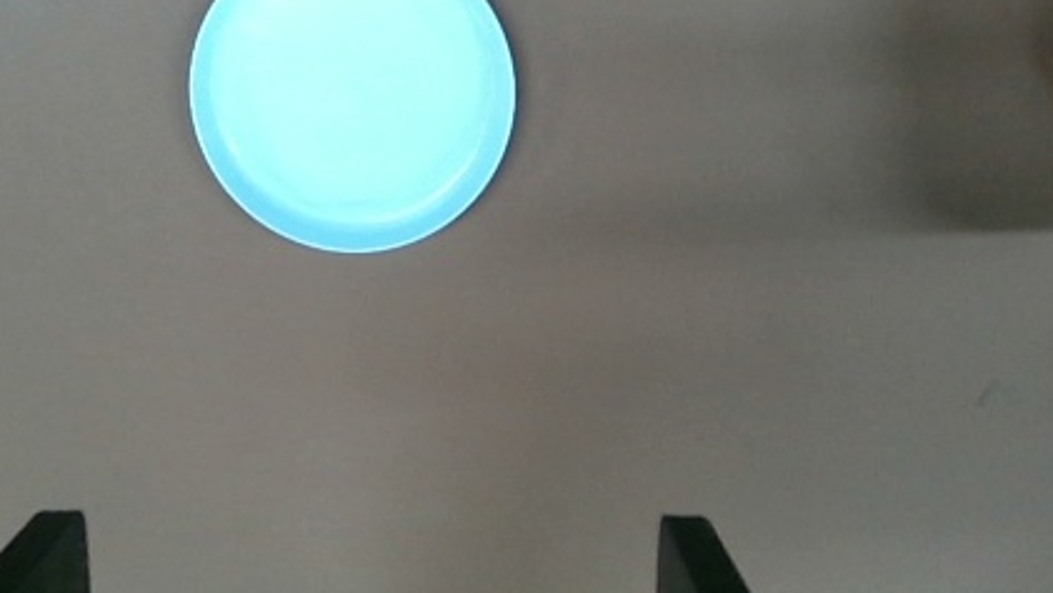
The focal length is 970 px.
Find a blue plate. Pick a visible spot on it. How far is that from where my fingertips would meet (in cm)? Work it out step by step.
Where the fingertips would meet: at (372, 569), depth ≈ 16.4 cm
Blue plate: at (351, 56), depth ≈ 56.1 cm
Ahead = object depth − fingertip depth = 56.1 − 16.4 = 39.7 cm
Right of the fingertips ≈ -3.7 cm
Down from the fingertips ≈ -14.7 cm
Total distance = √(ahead² + right² + down²) = √(39.7² + (-3.7)² + (-14.7)²) = 42.5 cm
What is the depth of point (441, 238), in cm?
59.1
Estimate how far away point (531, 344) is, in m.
0.61
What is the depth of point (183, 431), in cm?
62.9
